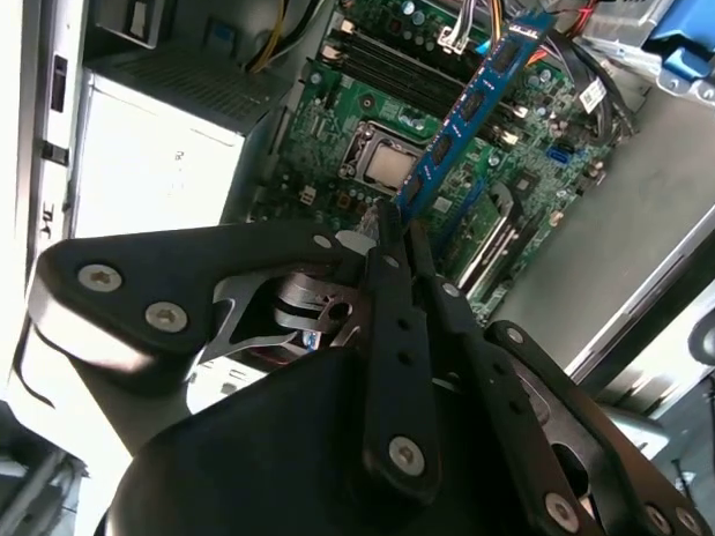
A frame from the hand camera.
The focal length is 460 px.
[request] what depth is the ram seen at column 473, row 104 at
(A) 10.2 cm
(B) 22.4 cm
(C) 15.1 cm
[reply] (C) 15.1 cm
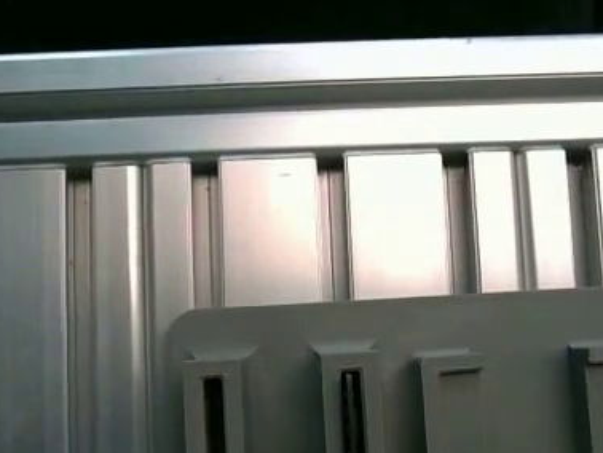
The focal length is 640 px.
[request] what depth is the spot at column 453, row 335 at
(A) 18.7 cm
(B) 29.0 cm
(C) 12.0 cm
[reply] (A) 18.7 cm
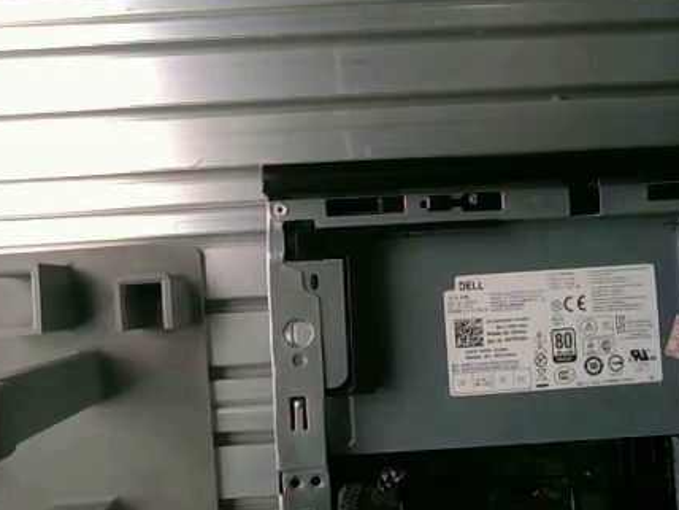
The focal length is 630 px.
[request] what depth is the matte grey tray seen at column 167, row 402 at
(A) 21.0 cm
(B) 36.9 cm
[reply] (B) 36.9 cm
